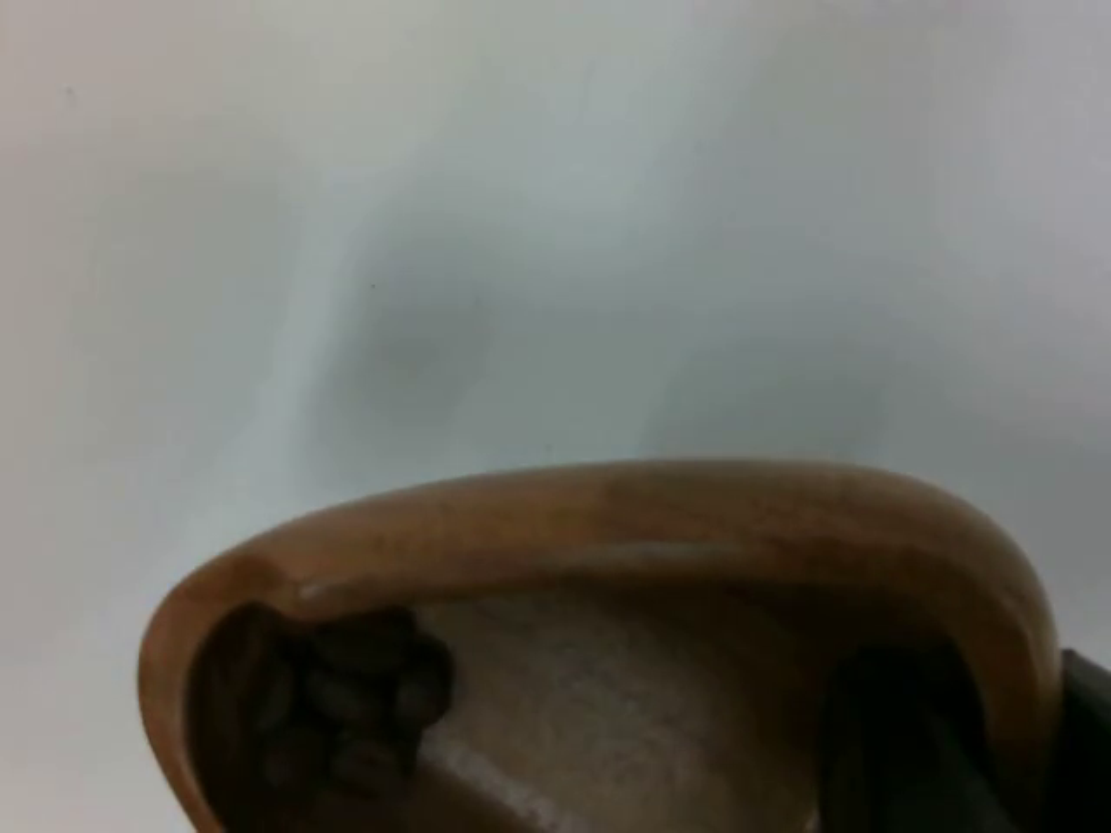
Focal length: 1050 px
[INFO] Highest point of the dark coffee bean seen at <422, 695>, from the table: 0.059 m
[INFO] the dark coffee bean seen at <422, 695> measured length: 0.012 m
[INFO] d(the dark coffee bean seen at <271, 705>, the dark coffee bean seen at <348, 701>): 0.010 m
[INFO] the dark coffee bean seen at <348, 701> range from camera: 0.138 m
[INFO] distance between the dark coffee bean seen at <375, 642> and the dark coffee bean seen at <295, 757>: 0.017 m
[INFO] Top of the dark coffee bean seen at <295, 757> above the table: 0.066 m
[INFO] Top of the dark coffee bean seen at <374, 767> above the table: 0.061 m
